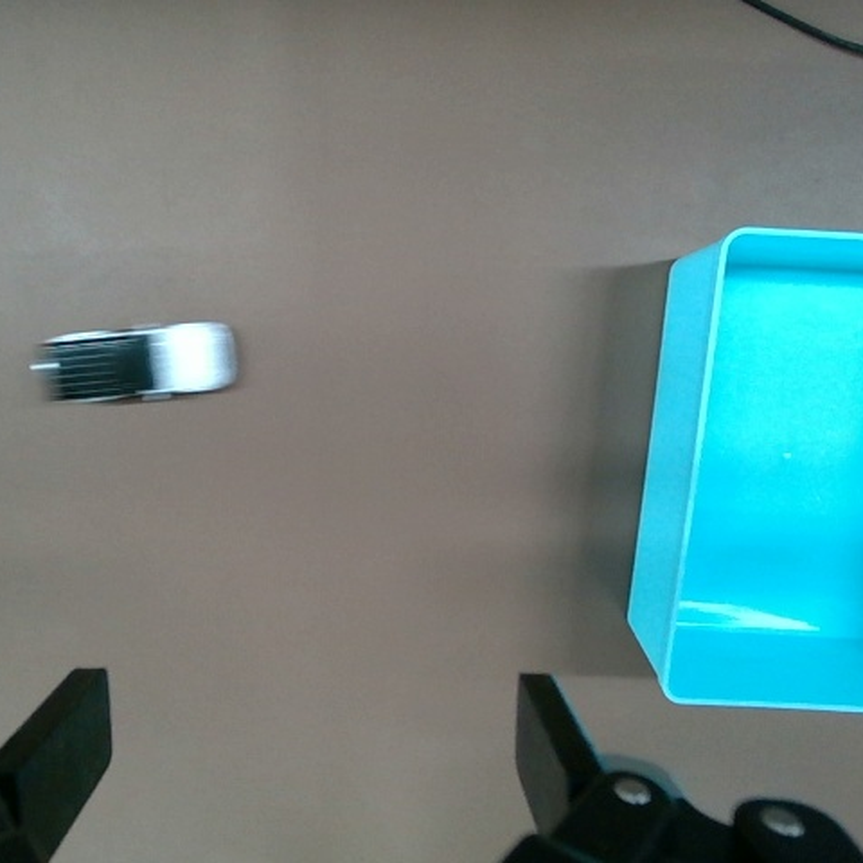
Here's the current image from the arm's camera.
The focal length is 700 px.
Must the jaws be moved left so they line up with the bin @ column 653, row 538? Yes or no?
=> no
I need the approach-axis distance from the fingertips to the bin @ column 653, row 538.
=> 13.3 inches
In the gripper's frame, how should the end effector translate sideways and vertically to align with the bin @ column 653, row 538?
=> right by 8.9 inches and down by 2.2 inches
